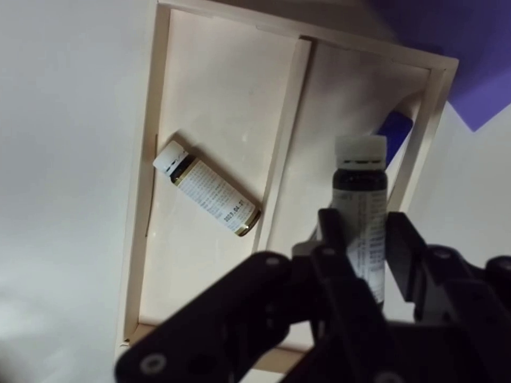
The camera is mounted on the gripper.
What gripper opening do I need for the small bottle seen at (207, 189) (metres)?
0.023

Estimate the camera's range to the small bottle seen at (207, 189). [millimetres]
260

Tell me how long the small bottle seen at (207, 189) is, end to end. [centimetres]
7.8

